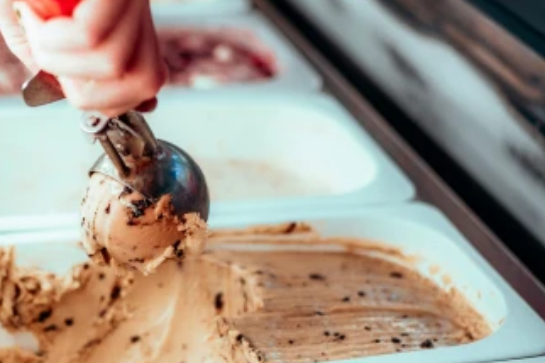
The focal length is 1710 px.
lens-to-metal scoop bowl at pixel column 148, row 163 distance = 75 cm
the point at column 234, row 114 depth beyond the ice cream scoop at pixel column 132, row 160 = 32 cm
the point at column 143, row 350 distance to camera = 93 cm
the point at column 486, row 82 compared to the point at column 153, row 199, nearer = the point at column 153, row 199
distance from the ice cream scoop at pixel column 132, row 160 to the point at column 153, row 199 = 2 cm
distance the point at column 234, row 114 to the metal scoop bowl at pixel column 148, row 163 = 32 cm
